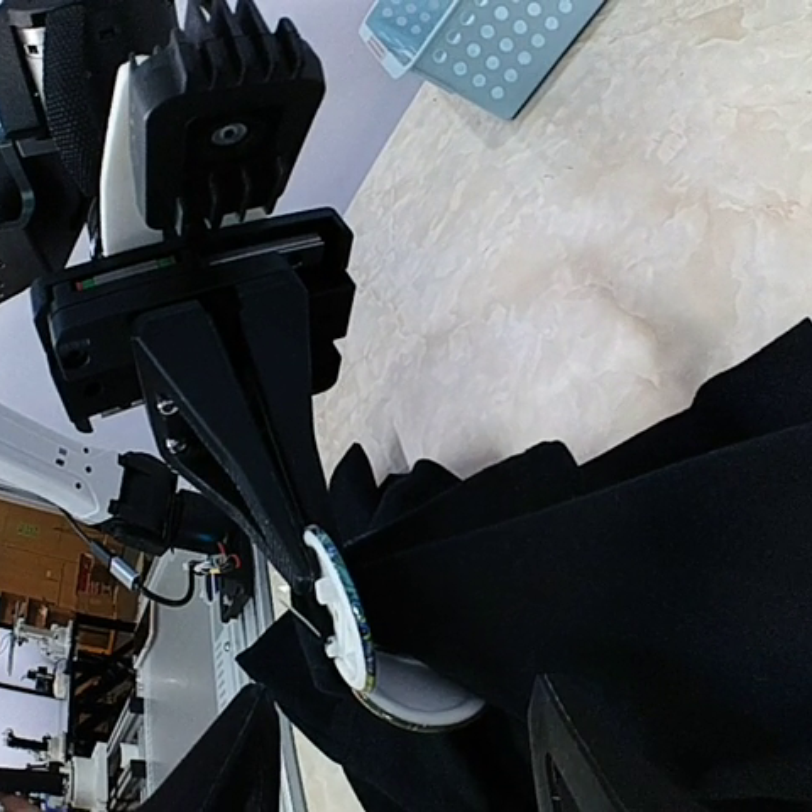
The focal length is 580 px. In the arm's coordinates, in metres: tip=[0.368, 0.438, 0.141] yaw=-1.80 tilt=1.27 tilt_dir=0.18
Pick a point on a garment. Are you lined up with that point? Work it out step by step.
Garment: pixel (719, 576)
Spot straight below the gripper: (659, 700)
Offset right in the image ≈ 0.029 m
Offset up in the image ≈ 0.029 m
Image right, in the arm's axes = (cos(yaw), sin(yaw)) = (cos(-1.80), sin(-1.80)) = (-0.227, -0.974)
Image up, in the arm's axes = (-sin(yaw), cos(yaw)) = (0.974, -0.227)
Move = offset right × image right + offset up × image up = 0.029 × (-0.227, -0.974) + 0.029 × (0.974, -0.227) = (0.022, -0.035) m
New position = tip + move = (0.368, 0.438) + (0.022, -0.035) = (0.390, 0.403) m
Length of the move = √(0.022² + (-0.035)²) = 0.041 m
Lined up (within 0.02 m)? 0.041 ≥ 0.02, so no
